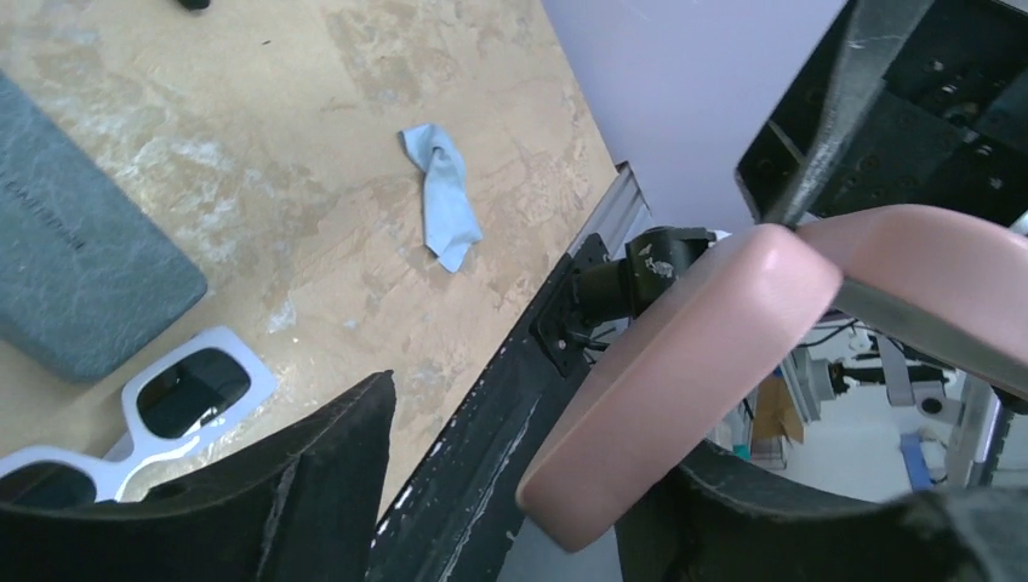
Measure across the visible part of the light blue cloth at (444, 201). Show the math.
True span ≈ 12.1 cm
Opposite edges: (425, 125), (460, 265)
Span in the image = √((460 − 425)² + (265 − 125)²) = 144 px
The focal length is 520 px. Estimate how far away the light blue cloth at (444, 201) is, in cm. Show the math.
Depth = focal length × true span / span in the image = 520 × 12.1 / 144 = 43.7 cm
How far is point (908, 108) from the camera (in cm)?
18.5
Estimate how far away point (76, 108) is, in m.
0.248
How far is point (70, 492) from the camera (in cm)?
20.0
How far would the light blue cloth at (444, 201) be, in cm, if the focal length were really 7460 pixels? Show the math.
Depth = focal length × true span / span in the image = 7460 × 12.1 / 144 = 626.8 cm
